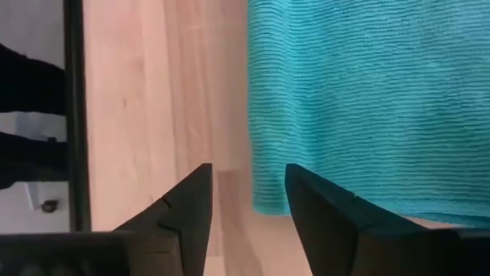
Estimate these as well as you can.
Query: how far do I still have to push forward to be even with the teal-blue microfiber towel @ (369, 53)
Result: 2.5 cm
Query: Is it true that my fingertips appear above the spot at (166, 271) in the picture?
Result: yes
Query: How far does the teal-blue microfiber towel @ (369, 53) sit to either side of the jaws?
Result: right 5.2 cm
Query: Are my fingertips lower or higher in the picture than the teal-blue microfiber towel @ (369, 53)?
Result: lower
